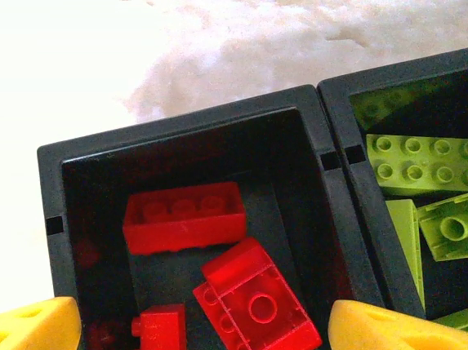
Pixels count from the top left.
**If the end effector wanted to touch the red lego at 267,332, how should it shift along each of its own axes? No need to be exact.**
Measured from the fingertips in the tool frame, the red lego at 267,332 lies 3 cm to the right, 5 cm down and 4 cm forward.

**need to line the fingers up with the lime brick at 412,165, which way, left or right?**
Hmm, right.

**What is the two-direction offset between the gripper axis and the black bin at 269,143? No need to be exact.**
Shift 3 cm to the right and 3 cm up.

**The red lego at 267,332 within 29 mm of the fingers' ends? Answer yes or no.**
no

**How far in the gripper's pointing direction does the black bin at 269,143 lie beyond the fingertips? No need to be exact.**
Something like 9 cm.

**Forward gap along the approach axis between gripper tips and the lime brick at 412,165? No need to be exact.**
Looks like 10 cm.

